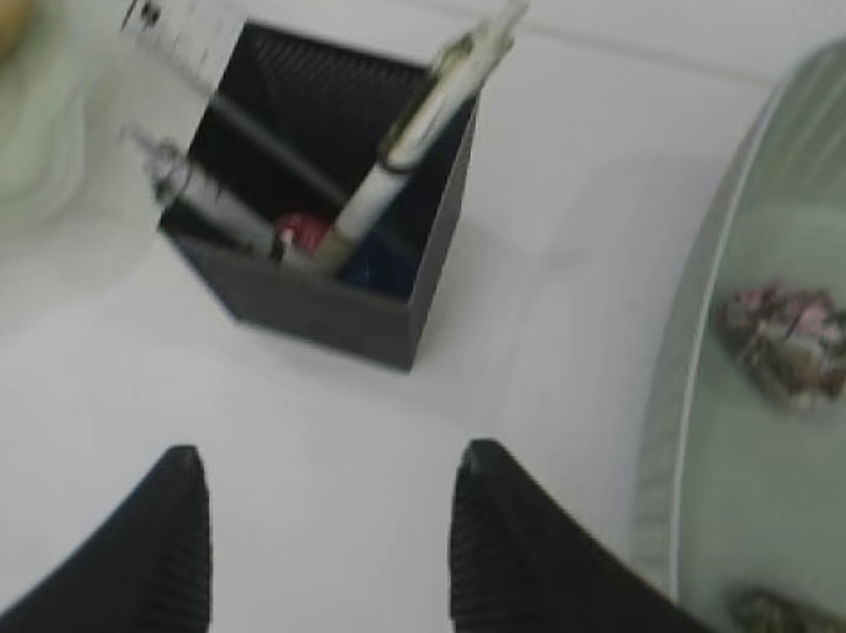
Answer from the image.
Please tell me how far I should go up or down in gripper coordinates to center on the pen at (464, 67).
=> 0.030 m up
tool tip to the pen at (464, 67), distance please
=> 0.141 m
